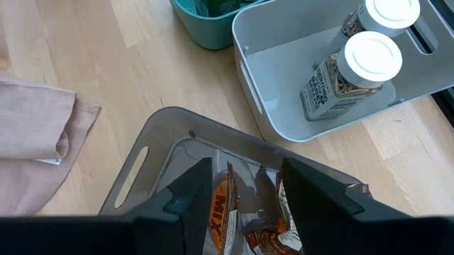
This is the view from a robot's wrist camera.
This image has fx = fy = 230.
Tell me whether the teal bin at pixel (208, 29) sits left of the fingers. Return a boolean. true
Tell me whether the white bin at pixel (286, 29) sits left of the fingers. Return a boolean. false
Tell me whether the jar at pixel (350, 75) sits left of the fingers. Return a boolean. false
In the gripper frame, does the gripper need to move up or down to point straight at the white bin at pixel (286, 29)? In gripper coordinates, pointing straight at the white bin at pixel (286, 29) requires the gripper to move up.
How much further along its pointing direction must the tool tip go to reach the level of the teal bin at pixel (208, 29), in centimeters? The fingertips would come level with the teal bin at pixel (208, 29) after a forward move of 16.6 centimeters.
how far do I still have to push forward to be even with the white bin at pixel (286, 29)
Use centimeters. To be level with the white bin at pixel (286, 29), the gripper must still advance 20.1 centimeters.
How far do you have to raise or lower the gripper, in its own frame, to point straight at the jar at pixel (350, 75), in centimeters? The up/down move of the end effector in its own frame that lines it up with the jar at pixel (350, 75) is 3.1 centimeters up.
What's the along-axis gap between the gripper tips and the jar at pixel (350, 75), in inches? Along where the gripper points, the separation between its tips and the jar at pixel (350, 75) is 3.4 inches.
